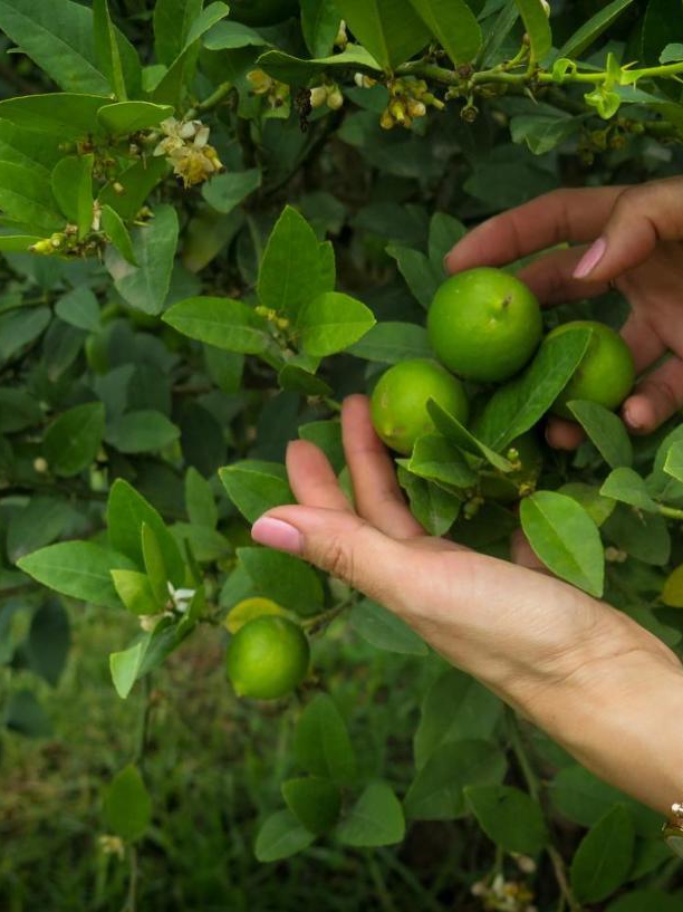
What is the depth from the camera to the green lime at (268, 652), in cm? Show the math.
Edge pixels: (269, 614), (269, 700)
Real size parallel to the image plane ~ 3.4 cm
Size in pixels = 700 - 614 = 86 px
Focal length ~ 1280 px
Distance = focal length * real size / size in pixels = 1280 * 3.4 / 86 = 50.6 cm
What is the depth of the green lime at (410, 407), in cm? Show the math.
Edge pixels: (376, 434), (461, 382)
Real size parallel to the image plane ~ 3.8 cm
Size in pixels = sqrt((461 - 376)**2 + (434 - 382)**2) = 100 px
Distance = focal length * real size / size in pixels = 1280 * 3.8 / 100 = 48.6 cm
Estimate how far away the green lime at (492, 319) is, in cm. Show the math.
Edge pixels: (426, 325), (543, 325)
Real size parallel to the image plane ~ 4.4 cm
Size in pixels = 543 - 426 = 117 px
Distance = focal length * real size / size in pixels = 1280 * 4.4 / 117 = 48.1 cm
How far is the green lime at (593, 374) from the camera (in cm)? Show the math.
Edge pixels: (572, 321), (572, 419)
Real size parallel to the image plane ~ 3.8 cm
Size in pixels = 419 - 321 = 98 px
Distance = focal length * real size / size in pixels = 1280 * 3.8 / 98 = 49.6 cm
